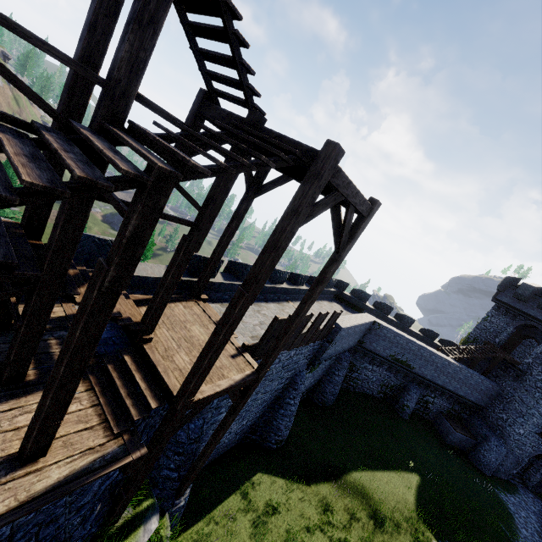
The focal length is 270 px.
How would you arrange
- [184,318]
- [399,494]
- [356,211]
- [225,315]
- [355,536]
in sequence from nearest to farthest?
1. [225,315]
2. [356,211]
3. [184,318]
4. [355,536]
5. [399,494]

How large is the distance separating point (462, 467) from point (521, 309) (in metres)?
16.8

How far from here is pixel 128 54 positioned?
359cm

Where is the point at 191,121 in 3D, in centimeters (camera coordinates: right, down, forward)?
(-189, -357, 646)

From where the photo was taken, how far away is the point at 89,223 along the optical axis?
74062 mm

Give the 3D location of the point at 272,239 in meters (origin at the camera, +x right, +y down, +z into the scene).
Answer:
(0.02, -0.57, 4.88)

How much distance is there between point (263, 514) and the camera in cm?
1295

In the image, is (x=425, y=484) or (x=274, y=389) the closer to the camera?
(x=274, y=389)

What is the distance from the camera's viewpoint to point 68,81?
454cm

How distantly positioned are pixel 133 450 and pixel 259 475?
1257 cm

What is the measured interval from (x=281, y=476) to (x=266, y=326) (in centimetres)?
948

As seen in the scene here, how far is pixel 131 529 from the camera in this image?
286 inches

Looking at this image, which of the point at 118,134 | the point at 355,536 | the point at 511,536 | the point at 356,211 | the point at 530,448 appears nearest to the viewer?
the point at 118,134

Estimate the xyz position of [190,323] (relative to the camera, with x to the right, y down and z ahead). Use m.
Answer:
(-2.63, 1.69, 8.81)

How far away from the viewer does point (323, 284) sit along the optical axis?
751cm

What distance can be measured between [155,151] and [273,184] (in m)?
5.54

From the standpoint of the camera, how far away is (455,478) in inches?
822

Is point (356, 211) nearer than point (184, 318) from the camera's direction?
Yes

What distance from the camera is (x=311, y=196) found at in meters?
4.62

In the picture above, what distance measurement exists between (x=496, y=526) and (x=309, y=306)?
24122 mm

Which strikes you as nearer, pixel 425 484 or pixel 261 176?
pixel 261 176

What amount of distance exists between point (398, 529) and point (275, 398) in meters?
9.18

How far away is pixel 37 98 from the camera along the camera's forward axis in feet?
10.8
